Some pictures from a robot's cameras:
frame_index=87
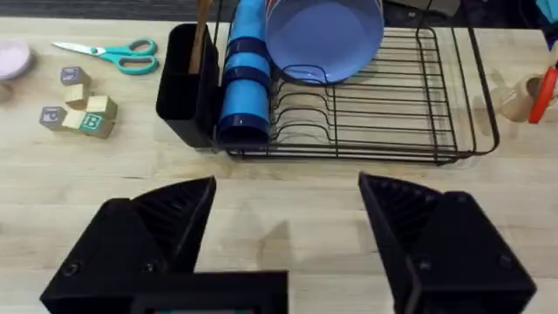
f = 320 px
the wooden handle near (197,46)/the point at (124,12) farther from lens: The point at (124,12)
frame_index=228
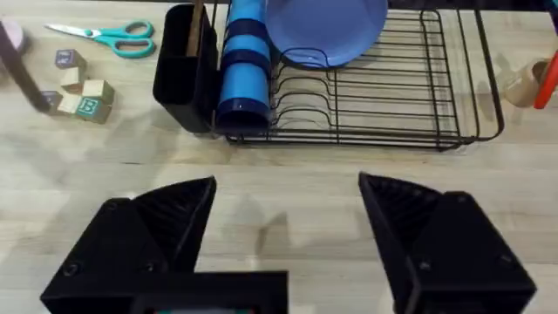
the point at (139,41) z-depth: 56 centimetres
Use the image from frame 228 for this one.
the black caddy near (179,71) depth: 44 centimetres
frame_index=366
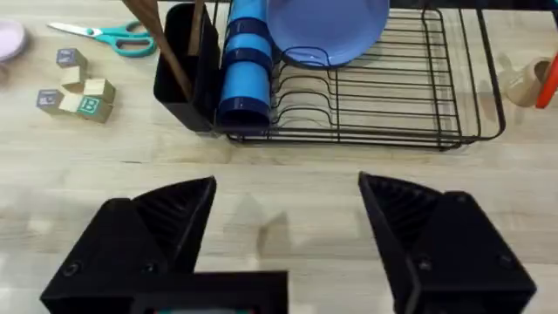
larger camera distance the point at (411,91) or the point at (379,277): The point at (411,91)
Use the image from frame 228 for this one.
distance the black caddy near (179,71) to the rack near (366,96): 30 centimetres
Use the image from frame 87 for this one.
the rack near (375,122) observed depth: 54 centimetres
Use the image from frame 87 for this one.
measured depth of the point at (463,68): 59 centimetres
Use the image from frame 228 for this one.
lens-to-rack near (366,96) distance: 54 centimetres
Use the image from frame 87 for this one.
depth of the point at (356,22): 48 centimetres
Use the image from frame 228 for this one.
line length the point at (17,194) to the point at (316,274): 46 centimetres
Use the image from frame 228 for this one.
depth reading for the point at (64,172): 49 centimetres
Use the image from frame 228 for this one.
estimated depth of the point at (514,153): 51 centimetres
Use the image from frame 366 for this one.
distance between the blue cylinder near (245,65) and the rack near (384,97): 24 centimetres
